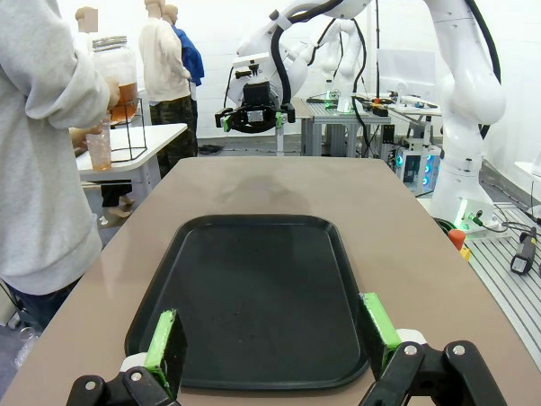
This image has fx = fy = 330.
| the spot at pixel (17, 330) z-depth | 1.25m |
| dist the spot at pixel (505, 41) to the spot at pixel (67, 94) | 3.72m |
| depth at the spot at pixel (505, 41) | 2.43m |
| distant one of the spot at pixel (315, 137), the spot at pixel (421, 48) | the spot at pixel (421, 48) |
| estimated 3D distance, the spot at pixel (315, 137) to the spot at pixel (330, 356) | 2.25m |
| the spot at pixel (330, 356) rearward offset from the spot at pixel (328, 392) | 0.04m |
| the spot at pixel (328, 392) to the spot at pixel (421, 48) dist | 4.45m |
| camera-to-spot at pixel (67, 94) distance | 0.40m |
